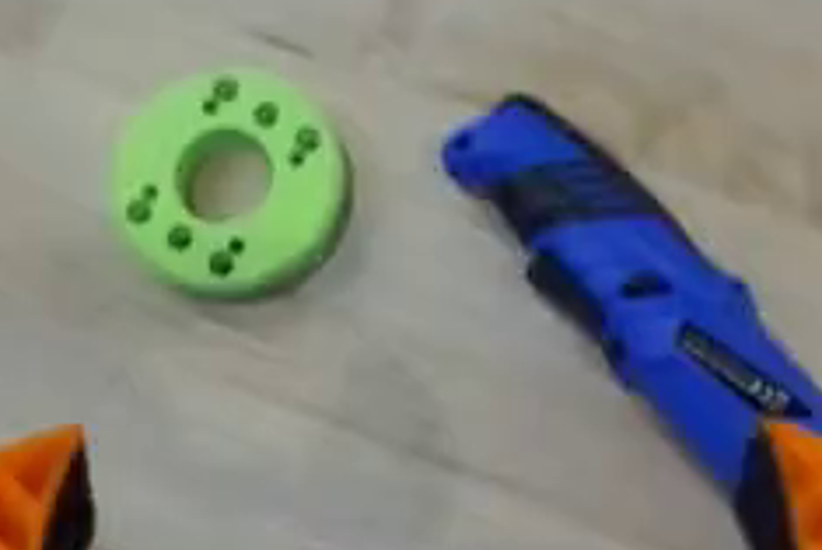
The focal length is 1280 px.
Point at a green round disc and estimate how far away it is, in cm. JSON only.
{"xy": [250, 253], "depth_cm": 47.2}
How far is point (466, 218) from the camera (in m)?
0.489
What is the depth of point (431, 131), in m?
0.498
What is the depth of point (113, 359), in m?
0.491
